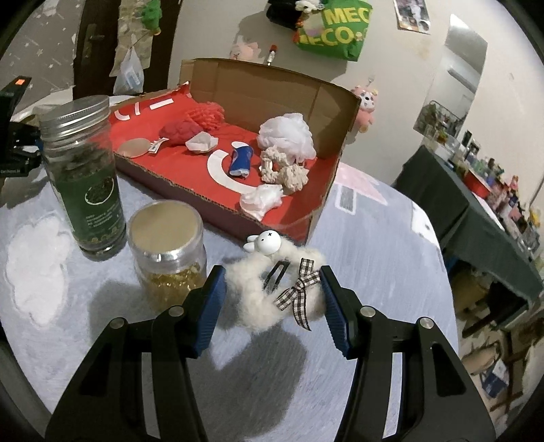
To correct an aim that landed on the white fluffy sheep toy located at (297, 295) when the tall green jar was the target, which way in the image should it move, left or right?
left
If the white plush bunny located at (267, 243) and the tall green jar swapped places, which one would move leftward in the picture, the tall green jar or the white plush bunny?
the white plush bunny
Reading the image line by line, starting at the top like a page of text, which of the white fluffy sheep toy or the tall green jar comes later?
the white fluffy sheep toy
